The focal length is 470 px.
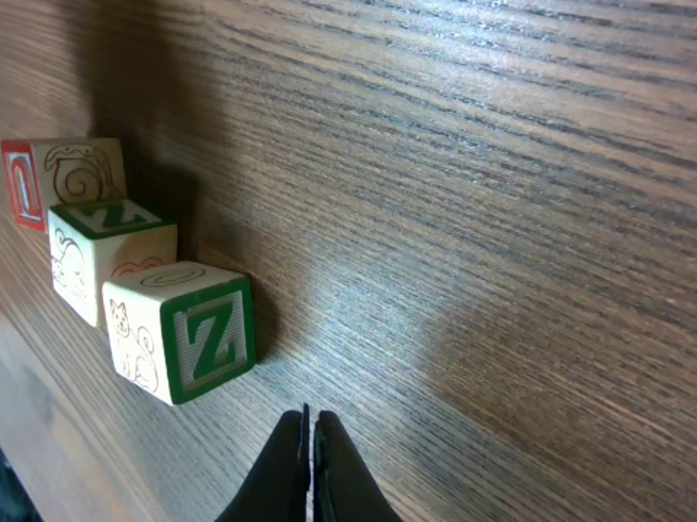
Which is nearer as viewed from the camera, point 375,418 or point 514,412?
point 514,412

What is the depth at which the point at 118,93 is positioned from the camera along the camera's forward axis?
155 mm

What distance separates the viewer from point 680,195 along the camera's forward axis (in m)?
0.07

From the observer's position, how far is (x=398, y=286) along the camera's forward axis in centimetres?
10.4

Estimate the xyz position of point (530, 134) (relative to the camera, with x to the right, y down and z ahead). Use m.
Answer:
(0.030, -0.021, 0.081)

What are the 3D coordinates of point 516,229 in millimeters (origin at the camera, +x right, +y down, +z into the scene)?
(30, -6, 86)

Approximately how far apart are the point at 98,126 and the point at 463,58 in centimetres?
14.2

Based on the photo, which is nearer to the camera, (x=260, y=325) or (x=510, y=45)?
(x=510, y=45)

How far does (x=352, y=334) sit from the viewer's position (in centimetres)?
11.5

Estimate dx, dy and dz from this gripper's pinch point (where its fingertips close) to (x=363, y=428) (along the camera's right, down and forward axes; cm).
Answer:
(1.2, 0.8, 2.6)

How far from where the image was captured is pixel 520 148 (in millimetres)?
82

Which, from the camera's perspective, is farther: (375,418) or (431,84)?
(375,418)

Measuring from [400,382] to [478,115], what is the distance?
0.197 feet

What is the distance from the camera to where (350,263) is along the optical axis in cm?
11.1

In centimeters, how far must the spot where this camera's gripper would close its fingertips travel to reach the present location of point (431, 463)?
3.3

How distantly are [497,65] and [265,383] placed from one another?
0.344ft

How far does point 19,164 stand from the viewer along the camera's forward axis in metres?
0.14

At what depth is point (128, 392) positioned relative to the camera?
0.21 metres

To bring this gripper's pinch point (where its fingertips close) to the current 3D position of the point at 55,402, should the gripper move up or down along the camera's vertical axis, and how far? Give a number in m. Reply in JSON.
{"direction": "down", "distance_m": 0.054}

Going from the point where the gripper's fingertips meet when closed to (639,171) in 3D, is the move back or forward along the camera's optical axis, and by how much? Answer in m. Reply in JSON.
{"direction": "back", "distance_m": 0.021}

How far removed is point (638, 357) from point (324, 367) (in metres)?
0.07

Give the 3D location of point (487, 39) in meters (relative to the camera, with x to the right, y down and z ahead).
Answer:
(0.023, -0.038, 0.081)

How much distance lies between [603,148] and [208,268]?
105 mm

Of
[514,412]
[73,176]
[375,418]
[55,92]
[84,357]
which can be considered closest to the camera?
[514,412]

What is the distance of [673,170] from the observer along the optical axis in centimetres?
7.1

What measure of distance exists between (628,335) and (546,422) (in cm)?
2.3

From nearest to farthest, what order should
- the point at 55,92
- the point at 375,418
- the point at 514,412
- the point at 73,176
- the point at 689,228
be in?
the point at 689,228, the point at 514,412, the point at 375,418, the point at 73,176, the point at 55,92
